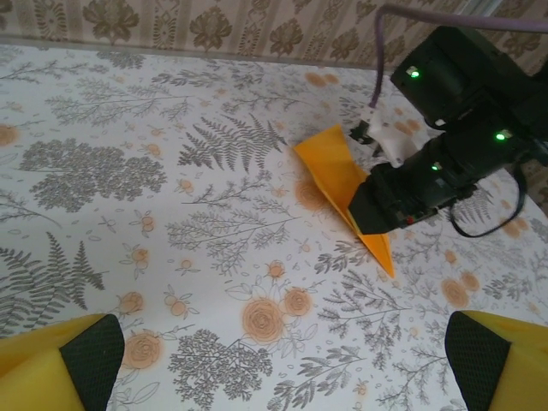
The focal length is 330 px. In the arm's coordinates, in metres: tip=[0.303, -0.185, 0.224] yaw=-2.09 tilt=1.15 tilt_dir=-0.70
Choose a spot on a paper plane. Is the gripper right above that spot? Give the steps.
Paper plane: at (332, 167)
Going straight down, the gripper lands: below the picture
Offset right in the picture ≈ 0.148 m
Offset up in the picture ≈ 0.286 m
Picture right, in the arm's axes = (cos(yaw), sin(yaw)) = (cos(-2.09), sin(-2.09)) = (-0.496, -0.868)
Picture up, in the arm's axes = (-sin(yaw), cos(yaw)) = (0.868, -0.496)
Move = offset right × picture right + offset up × picture up = 0.148 × (-0.496, -0.868) + 0.286 × (0.868, -0.496) = (0.175, -0.270) m
New position = tip + move = (0.303, -0.185) + (0.175, -0.270) = (0.478, -0.455) m
Length of the move = √(0.175² + (-0.270)²) = 0.322 m
Lined up (within 0.02 m)? 0.322 ≥ 0.02, so no
